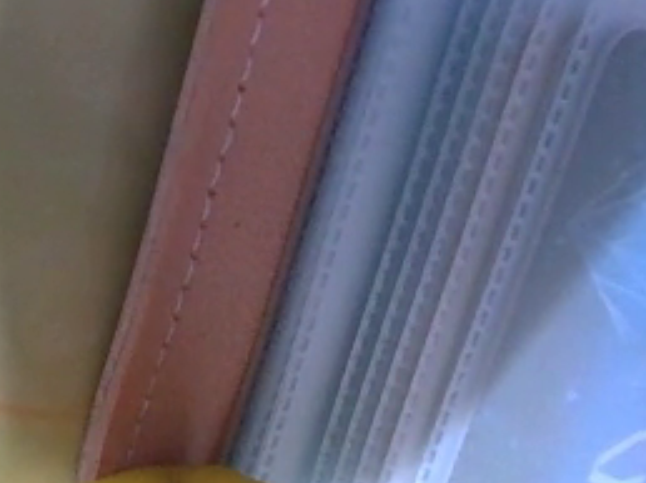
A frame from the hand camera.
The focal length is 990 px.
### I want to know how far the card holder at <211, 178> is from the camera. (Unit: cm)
8.0 centimetres

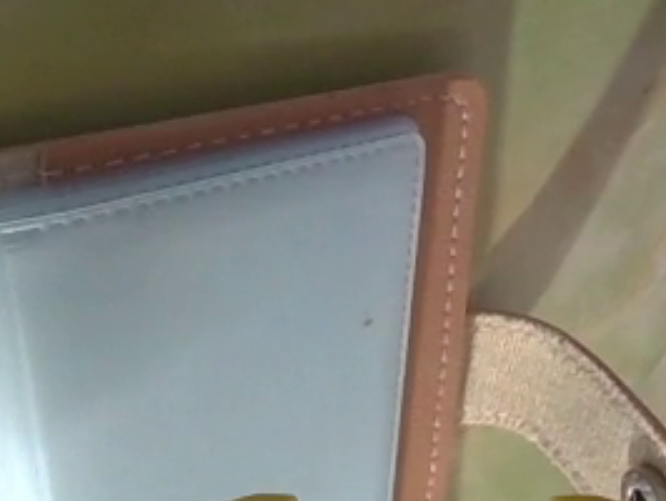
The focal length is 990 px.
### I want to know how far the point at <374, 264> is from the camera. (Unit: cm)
12.4 centimetres

